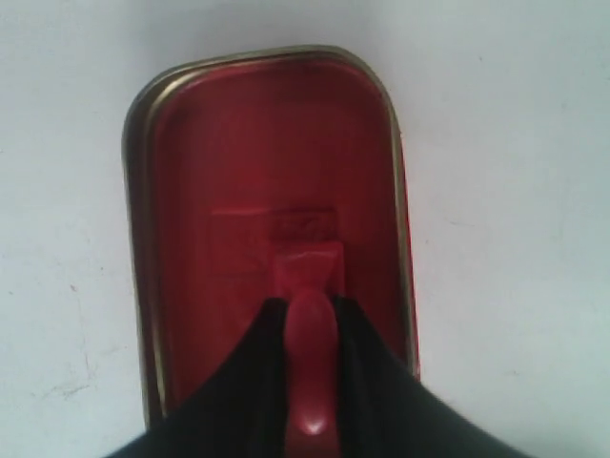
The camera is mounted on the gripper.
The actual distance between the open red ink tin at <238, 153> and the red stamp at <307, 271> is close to 6 cm.
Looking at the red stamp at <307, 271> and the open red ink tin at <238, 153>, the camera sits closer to the red stamp.
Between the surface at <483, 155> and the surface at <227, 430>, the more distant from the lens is the surface at <483, 155>.
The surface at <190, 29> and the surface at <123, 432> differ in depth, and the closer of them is the surface at <190, 29>.
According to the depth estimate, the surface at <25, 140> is 17 cm from the camera.
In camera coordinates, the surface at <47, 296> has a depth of 18 cm.
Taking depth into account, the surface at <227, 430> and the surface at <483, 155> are 13 cm apart.
